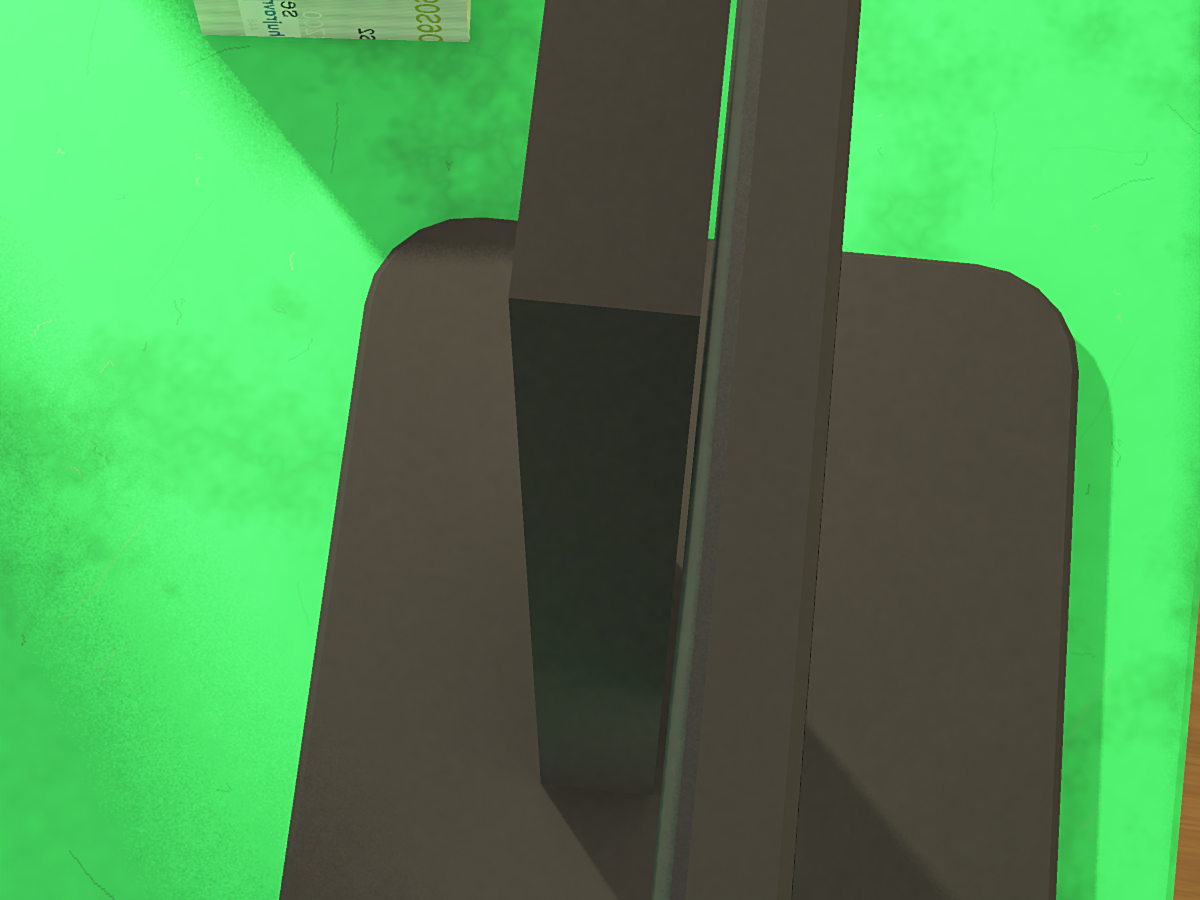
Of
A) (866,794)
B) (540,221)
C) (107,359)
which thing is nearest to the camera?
(540,221)

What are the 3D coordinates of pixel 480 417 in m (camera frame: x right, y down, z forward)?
(-0.028, -0.008, 0.637)

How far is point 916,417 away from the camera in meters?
0.637

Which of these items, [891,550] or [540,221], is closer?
[540,221]

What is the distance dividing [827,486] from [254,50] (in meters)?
0.183

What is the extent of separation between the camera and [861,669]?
2.021ft

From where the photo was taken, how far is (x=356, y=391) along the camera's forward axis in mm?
640

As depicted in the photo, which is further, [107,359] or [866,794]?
[107,359]

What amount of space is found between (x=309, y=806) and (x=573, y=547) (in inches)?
7.08

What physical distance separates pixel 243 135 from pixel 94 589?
12.1 cm

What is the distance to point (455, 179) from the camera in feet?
2.196

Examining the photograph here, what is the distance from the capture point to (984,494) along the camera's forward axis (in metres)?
0.631

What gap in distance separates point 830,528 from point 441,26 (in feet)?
0.527

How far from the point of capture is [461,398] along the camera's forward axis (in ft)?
2.095

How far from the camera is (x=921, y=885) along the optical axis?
1.965 ft

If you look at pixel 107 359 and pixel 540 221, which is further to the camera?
pixel 107 359

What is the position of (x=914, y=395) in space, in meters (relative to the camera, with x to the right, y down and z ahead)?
(0.074, -0.013, 0.639)

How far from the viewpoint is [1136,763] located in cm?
61.9

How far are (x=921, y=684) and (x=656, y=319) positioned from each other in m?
0.277

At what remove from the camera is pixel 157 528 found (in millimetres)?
638

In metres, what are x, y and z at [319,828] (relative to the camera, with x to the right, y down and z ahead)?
(-0.062, 0.084, 0.603)

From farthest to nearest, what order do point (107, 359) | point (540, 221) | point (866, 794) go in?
point (107, 359) → point (866, 794) → point (540, 221)

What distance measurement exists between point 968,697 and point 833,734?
1.25 inches
